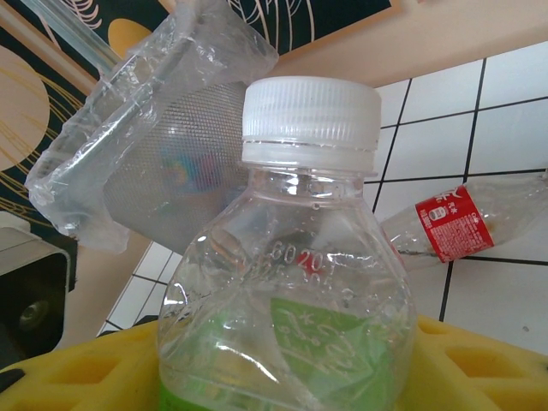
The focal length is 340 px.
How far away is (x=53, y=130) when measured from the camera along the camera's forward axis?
0.681 m

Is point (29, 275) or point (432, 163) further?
point (432, 163)

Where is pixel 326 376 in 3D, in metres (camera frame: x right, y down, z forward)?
(0.010, 0.033, 0.066)

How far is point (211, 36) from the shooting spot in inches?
11.49

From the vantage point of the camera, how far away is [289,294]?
75 millimetres

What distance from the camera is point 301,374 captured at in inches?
2.62

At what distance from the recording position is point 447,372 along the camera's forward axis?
0.061 m

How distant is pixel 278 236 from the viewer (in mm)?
84

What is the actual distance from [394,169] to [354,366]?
1.330 ft

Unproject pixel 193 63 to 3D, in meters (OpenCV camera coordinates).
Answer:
(-0.067, -0.123, 0.285)

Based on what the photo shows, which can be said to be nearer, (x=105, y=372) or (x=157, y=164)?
(x=105, y=372)

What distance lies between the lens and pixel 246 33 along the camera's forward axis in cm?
31.6

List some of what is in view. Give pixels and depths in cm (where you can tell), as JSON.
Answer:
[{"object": "soda water bottle", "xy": [300, 282]}, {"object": "red-labelled bottle", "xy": [449, 224], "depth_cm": 29.1}]

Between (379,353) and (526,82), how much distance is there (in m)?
0.459

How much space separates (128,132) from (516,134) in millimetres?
392

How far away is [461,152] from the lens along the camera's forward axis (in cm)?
39.2

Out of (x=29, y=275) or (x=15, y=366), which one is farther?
(x=29, y=275)

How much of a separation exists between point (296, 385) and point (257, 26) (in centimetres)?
59.4
